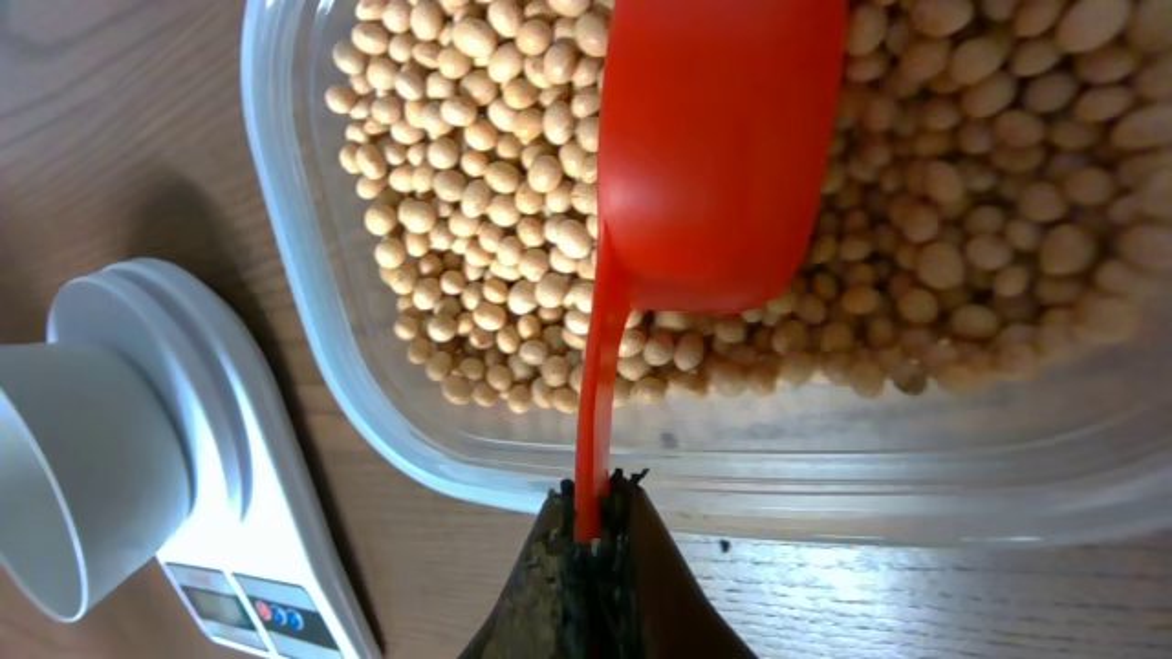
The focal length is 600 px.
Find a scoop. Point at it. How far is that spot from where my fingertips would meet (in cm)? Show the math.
Where the fingertips would meet: at (578, 544), depth ≈ 9.5 cm
Scoop: at (722, 66), depth ≈ 8.2 cm
Ahead = object depth - fingertip depth = 8.2 - 9.5 = -1.3 cm
Right of the fingertips ≈ 2.0 cm
Down from the fingertips ≈ -7.1 cm
Distance = √(ahead² + right² + down²) = √((-1.3)² + 2.0² + (-7.1)²) = 7.5 cm
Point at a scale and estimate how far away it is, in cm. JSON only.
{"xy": [249, 564], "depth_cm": 29.0}
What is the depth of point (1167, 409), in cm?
12.2
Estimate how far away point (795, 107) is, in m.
0.08
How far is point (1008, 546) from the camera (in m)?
0.14
